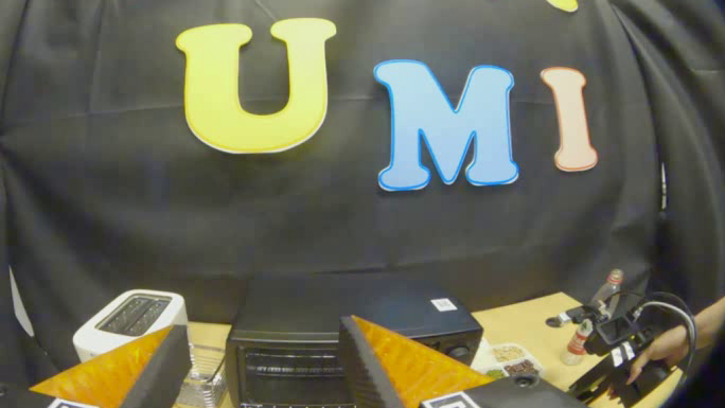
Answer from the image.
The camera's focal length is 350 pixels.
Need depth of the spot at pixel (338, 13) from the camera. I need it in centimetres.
65.6
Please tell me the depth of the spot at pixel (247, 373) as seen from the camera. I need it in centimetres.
39.6
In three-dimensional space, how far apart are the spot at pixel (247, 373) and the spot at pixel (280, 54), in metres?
0.682
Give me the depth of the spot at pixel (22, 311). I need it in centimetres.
54.4
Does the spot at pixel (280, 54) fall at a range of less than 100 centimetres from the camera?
yes
